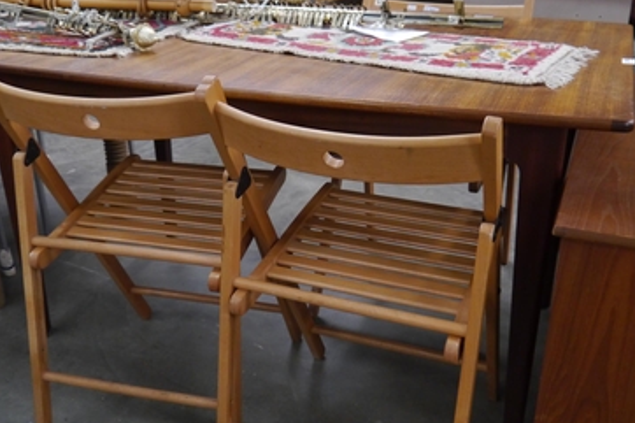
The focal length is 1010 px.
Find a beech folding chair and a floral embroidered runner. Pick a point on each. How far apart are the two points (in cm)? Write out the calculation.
Beech folding chair: at (362, 265), depth ≈ 187.4 cm
Floral embroidered runner: at (411, 53), depth ≈ 206.9 cm
Difference across the image ≈ 43.8 cm
Depth difference = 206.9 - 187.4 = 19.5 cm
Straight-line distance = sqrt(difference across the image^2 + depth difference^2) = sqrt(43.8^2 + 19.5^2) = 47.9 cm
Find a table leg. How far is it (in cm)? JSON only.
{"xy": [530, 262], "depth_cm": 187.1}
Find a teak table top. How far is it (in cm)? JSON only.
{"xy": [355, 83], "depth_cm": 191.0}
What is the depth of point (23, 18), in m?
2.41
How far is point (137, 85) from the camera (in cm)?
195.1
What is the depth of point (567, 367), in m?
1.75
